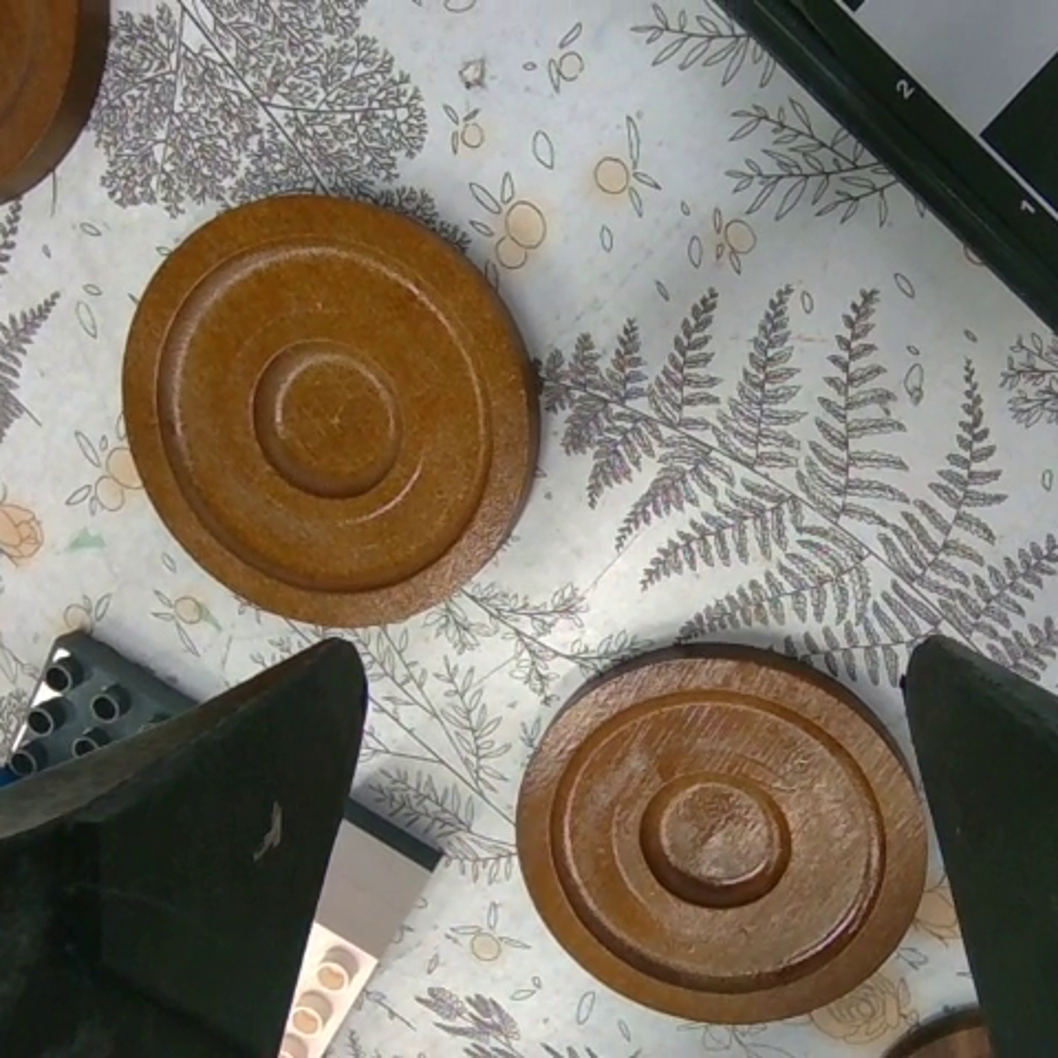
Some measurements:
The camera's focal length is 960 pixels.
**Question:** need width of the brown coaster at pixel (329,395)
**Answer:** 10.8 centimeters.

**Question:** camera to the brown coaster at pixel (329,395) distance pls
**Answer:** 24.3 centimeters.

